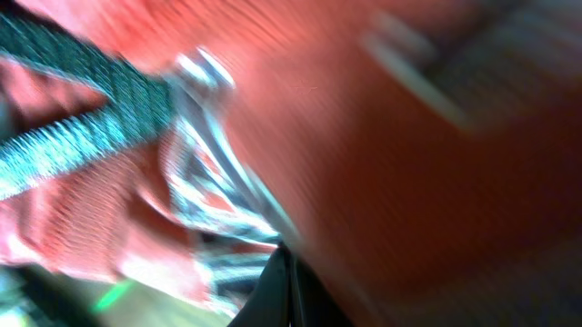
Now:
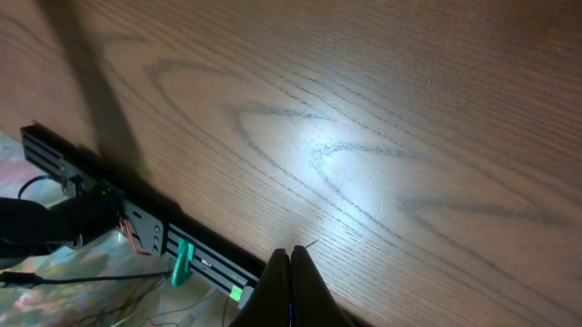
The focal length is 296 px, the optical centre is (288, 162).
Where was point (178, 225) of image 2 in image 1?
out of view
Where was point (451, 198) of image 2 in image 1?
out of view
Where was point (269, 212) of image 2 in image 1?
out of view
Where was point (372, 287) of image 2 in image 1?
out of view
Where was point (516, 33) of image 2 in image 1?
out of view
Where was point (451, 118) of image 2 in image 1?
out of view
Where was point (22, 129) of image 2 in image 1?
out of view
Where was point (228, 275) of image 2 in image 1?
out of view
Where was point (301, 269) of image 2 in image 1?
on the gripper
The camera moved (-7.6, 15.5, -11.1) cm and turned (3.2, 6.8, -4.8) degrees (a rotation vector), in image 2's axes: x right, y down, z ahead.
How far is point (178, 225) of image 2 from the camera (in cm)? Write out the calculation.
In image 1: out of view, so can't triangulate
Depth by eye ≈ 37.8 cm
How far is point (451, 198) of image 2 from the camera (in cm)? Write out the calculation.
In image 1: out of view, so can't triangulate
Depth by eye ≈ 24.3 cm
